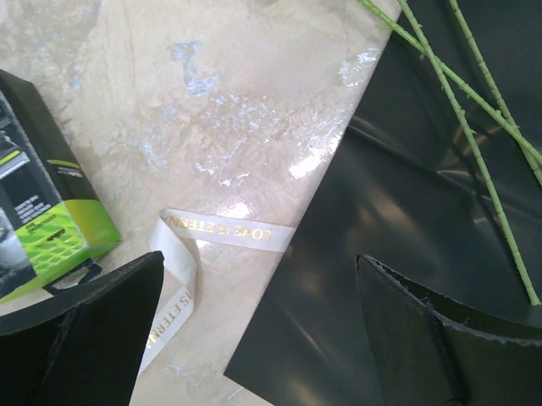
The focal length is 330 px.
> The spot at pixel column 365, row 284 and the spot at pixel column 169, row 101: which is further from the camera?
the spot at pixel column 169, row 101
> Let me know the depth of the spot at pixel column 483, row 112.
around 11.4 inches
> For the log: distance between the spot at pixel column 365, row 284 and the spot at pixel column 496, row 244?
around 8.9 inches
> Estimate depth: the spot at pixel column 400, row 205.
around 11.7 inches
